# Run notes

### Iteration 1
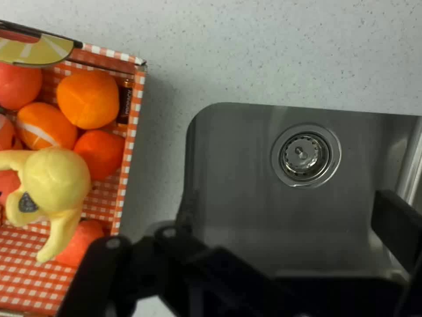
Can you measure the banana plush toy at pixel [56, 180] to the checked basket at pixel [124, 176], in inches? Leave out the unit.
2.0
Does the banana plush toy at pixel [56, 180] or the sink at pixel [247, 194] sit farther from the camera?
sink
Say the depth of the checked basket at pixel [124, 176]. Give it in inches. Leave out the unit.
10.6
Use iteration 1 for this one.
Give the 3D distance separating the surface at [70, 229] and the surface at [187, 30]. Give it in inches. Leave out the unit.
8.6

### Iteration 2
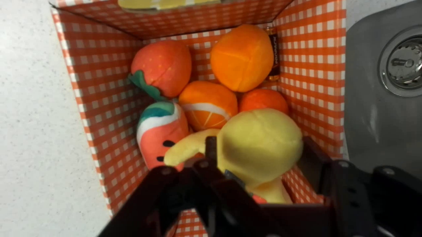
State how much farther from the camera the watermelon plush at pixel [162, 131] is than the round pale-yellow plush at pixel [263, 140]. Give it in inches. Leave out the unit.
1.6
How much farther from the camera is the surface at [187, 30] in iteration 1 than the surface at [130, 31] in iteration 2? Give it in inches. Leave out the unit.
4.6
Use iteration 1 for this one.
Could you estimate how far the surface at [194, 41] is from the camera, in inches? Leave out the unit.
13.0
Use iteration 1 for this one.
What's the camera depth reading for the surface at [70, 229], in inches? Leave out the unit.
11.4
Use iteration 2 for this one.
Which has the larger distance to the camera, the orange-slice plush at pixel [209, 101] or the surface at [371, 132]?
surface at [371, 132]
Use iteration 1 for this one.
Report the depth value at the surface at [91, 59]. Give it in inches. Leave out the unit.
11.1
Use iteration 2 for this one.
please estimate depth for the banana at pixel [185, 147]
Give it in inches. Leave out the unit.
7.6
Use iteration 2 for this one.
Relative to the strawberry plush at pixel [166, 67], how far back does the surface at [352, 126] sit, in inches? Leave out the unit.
2.9
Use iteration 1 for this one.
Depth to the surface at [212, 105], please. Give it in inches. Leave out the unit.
14.0
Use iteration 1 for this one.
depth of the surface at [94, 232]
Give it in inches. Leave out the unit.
14.0
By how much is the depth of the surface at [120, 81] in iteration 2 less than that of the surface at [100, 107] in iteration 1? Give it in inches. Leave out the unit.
3.9
